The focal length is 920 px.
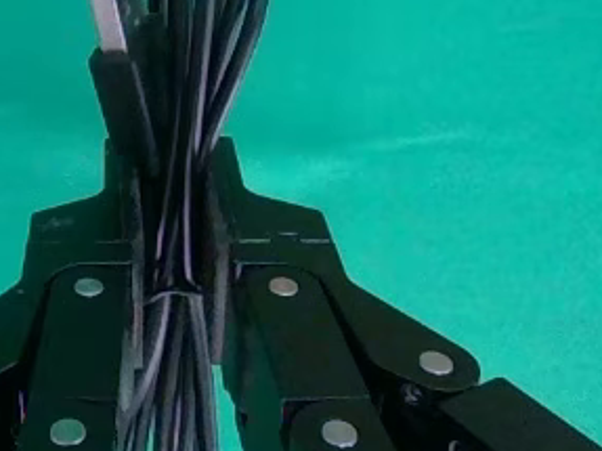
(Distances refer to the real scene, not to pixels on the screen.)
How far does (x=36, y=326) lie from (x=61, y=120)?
0.149 meters

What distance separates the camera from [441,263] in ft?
1.020

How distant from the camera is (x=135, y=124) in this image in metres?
0.137

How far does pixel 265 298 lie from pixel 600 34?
24.1 centimetres

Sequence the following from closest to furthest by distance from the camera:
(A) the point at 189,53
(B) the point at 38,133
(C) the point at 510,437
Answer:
(C) the point at 510,437 → (A) the point at 189,53 → (B) the point at 38,133

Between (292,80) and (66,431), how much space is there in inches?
7.84

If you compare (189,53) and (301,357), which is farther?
(189,53)

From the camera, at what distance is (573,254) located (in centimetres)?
33.3

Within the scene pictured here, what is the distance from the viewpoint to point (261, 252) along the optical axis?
0.122 m

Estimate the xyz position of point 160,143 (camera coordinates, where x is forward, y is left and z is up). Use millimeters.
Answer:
(141, 22, 13)

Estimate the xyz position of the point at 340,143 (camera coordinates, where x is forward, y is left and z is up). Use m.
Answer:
(0.286, -0.011, 0.025)

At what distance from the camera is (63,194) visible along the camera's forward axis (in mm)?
250

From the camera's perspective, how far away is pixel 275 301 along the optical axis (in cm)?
11.2

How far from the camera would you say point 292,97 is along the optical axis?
0.276 meters

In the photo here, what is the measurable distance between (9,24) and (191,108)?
11.9 centimetres

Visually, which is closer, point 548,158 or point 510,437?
point 510,437

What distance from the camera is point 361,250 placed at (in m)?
0.297

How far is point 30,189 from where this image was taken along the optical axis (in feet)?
0.807

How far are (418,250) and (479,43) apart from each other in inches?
2.68

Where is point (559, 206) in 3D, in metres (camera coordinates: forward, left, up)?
(0.327, -0.083, 0.007)

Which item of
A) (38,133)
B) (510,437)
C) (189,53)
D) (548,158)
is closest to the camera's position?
(510,437)

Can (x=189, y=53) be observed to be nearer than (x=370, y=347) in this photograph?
No
